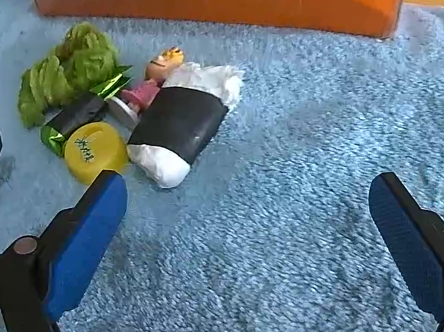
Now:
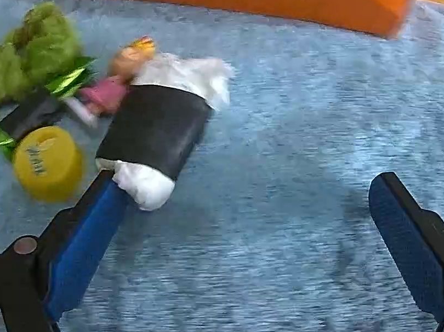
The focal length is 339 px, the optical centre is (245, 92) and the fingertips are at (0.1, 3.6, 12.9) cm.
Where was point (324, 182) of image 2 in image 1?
[330, 155]
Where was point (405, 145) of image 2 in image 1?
[401, 124]
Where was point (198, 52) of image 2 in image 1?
[219, 58]
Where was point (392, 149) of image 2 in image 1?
[389, 127]
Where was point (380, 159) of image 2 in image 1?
[378, 136]
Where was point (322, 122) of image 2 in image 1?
[327, 108]
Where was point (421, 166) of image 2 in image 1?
[416, 140]
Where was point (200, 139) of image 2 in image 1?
[219, 129]
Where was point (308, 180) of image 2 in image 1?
[316, 154]
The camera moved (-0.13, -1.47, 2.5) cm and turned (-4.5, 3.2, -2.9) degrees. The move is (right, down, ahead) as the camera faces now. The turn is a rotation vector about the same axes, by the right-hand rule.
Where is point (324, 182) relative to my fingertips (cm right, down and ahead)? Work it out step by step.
Same point in image 1: (330, 155)
Lens distortion: small
With the camera's turn undone = (330, 155) rotated by (4.5, -3.2, 2.9) degrees = (307, 131)
Parallax in y = 131 − 182 = -51 px
Pixels from centre = 131 − 92 = 39 px
Depth = (focal length × move down − pixels from centre × move ahead) ÷ parallax = (339 × (-1.47) − 39 × 2.5) ÷ (-51) = (-498.33 − 97.5) ÷ (-51) = -595.83 ÷ (-51) = 11.7 cm
Right of the camera ≈ 2.8 cm
Down from the camera ≈ 3.3 cm
From the fingertips = (right, down, depth) − fingertips = (2.8, 3.3, 11.7) − (0.1, 3.6, 12.9) = (2.7, -0.3, -1.2) cm
Between the fingers? maybe
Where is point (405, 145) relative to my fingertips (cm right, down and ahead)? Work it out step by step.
Same point in image 1: (401, 124)
Lens distortion: large, but it has little effect on this depth
With the camera's turn undone = (401, 124) rotated by (4.5, -3.2, 2.9) degrees = (377, 104)
Parallax in y = 104 − 145 = -41 px
Pixels from centre = 104 − 92 = 12 px
Depth = (focal length × move down − pixels from centre × move ahead) ÷ parallax = (339 × (-1.47) − 12 × 2.5) ÷ (-41) = (-498.33 − 30) ÷ (-41) = -528.33 ÷ (-41) = 12.9 cm
Right of the camera ≈ 6.7 cm
Down from the camera ≈ 2.2 cm
From the fingertips = (right, down, depth) − fingertips = (6.7, 2.2, 12.9) − (0.1, 3.6, 12.9) = (6.6, -1.4, 0.0) cm
Between the fingers? no
